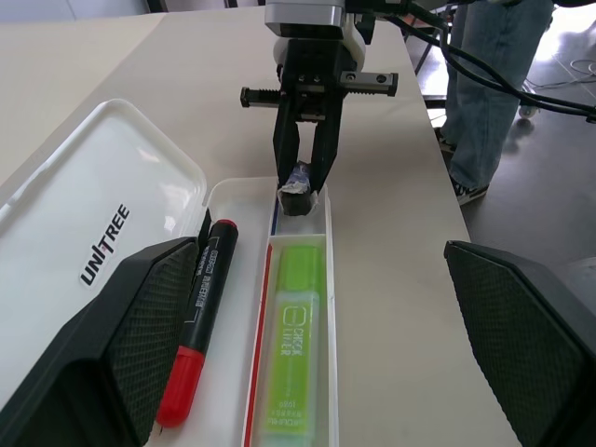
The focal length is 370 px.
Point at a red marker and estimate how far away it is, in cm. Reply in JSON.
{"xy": [200, 322], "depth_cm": 21.8}
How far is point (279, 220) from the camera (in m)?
0.285
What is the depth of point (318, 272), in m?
0.246
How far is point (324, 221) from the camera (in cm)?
28.0
